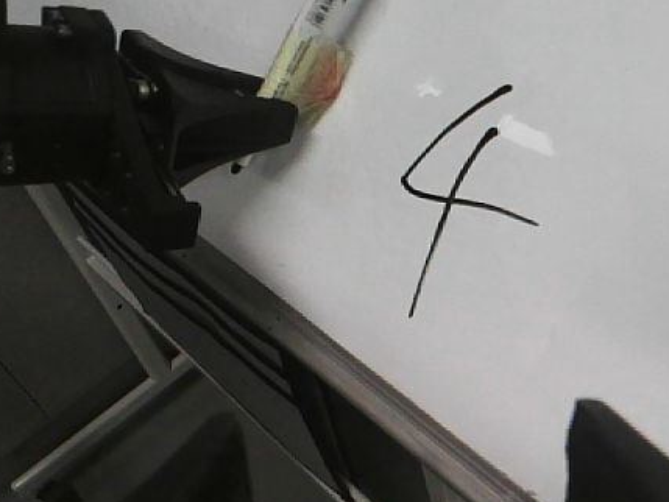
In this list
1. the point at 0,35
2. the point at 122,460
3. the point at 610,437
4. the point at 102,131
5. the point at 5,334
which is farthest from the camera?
the point at 122,460

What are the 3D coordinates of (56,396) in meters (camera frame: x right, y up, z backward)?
(-0.476, -0.252, -1.379)

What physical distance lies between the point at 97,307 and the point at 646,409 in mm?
1175

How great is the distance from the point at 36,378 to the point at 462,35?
118.7cm

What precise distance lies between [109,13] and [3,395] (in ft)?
3.131

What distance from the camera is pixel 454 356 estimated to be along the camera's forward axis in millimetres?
329

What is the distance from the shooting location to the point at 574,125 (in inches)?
11.28

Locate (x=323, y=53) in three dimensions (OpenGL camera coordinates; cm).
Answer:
(-0.5, 9.4, -36.8)

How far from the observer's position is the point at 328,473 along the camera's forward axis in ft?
2.457

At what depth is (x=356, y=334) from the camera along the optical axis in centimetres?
37.1

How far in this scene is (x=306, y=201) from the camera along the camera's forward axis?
15.65 inches

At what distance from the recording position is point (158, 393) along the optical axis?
149.5 cm

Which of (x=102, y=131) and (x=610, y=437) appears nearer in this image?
(x=610, y=437)

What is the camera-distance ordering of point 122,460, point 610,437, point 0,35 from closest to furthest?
point 610,437 < point 0,35 < point 122,460

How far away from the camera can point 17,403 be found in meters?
1.337

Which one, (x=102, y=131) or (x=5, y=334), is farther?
(x=5, y=334)

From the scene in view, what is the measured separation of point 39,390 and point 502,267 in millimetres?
1203

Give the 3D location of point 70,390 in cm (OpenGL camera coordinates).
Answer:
(-45.7, -24.4, -139.2)

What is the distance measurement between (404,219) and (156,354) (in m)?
1.162

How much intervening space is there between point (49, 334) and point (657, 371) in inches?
46.75

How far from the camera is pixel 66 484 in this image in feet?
4.731

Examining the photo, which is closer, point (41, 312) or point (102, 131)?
point (102, 131)

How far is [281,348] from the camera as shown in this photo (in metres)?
0.409
